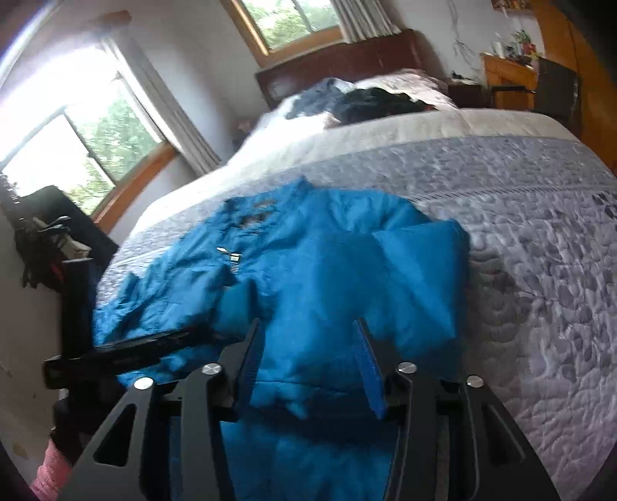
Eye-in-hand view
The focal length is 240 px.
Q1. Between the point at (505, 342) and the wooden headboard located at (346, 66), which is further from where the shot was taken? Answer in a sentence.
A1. Checking the wooden headboard located at (346, 66) against the point at (505, 342), the farther from the camera turns out to be the wooden headboard located at (346, 66).

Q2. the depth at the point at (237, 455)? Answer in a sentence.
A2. In this image, the depth of the point at (237, 455) is roughly 13.4 cm.

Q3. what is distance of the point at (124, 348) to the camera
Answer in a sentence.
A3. Seen from the camera, the point at (124, 348) lies at a depth of 13.1 cm.

